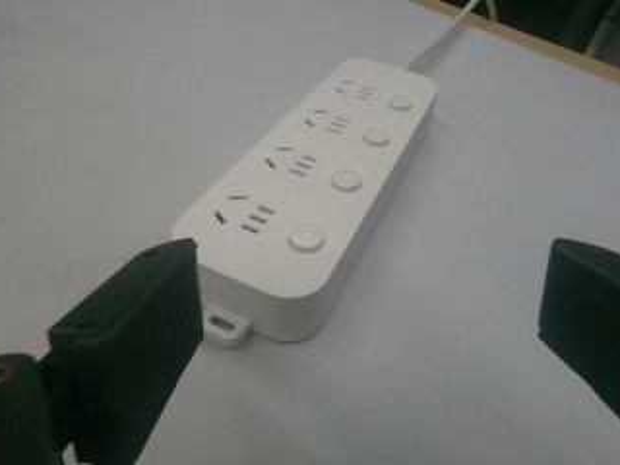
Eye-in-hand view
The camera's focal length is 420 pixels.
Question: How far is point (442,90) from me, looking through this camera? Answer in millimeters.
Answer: Around 334 millimeters

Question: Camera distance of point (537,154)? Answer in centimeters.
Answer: Around 28.6 centimeters

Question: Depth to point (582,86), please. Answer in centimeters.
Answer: Around 36.5 centimeters

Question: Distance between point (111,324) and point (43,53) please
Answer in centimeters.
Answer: Around 33.9 centimeters

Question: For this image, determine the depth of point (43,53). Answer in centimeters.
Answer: Around 31.8 centimeters

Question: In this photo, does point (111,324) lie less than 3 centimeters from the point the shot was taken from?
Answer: Nope

